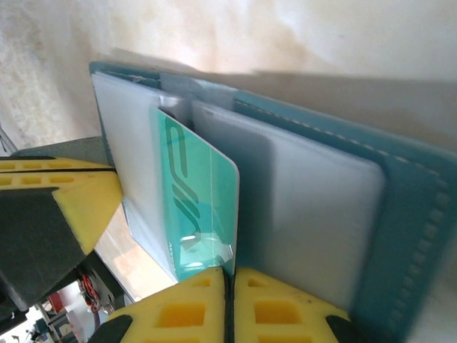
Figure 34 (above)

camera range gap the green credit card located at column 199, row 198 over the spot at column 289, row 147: 1.0 inches
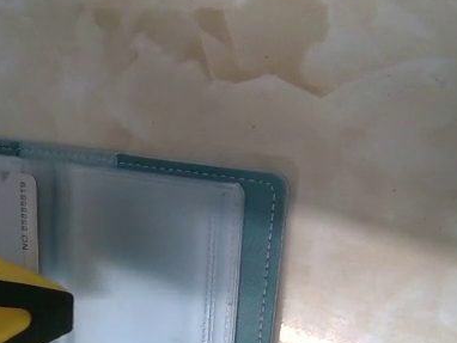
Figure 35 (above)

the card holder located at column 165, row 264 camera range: 5.9 inches
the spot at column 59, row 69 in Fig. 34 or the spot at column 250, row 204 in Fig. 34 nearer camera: the spot at column 250, row 204 in Fig. 34
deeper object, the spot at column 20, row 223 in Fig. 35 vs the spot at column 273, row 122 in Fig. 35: the spot at column 20, row 223 in Fig. 35
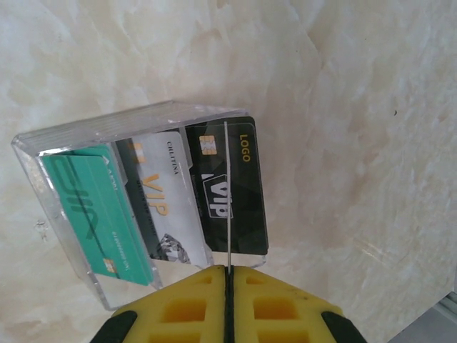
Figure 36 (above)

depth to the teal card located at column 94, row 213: 6.1 inches
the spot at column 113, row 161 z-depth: 5.3 inches
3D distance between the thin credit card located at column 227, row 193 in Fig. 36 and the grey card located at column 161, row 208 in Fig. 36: 1.5 inches
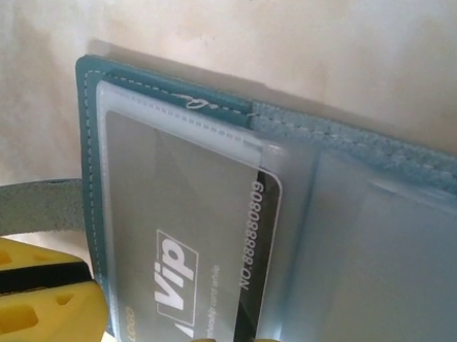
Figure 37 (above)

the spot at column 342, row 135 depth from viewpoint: 3.0 inches
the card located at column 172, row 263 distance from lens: 4.2 inches
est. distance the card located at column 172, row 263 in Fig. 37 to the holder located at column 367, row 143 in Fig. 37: 2.4 inches
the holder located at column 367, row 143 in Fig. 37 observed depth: 2.9 inches
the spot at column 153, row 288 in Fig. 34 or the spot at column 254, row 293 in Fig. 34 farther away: the spot at column 153, row 288 in Fig. 34
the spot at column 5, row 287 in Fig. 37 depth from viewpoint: 4.6 inches
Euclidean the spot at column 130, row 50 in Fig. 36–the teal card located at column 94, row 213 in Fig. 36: 3.8 inches
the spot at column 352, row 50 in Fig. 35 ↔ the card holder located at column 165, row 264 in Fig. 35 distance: 3.3 inches
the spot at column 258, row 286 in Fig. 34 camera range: 3.0 inches
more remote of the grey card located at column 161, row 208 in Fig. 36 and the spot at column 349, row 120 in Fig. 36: the spot at column 349, row 120 in Fig. 36
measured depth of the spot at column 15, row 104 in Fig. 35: 6.9 inches
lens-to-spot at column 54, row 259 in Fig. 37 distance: 5.0 inches
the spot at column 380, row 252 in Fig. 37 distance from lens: 2.8 inches
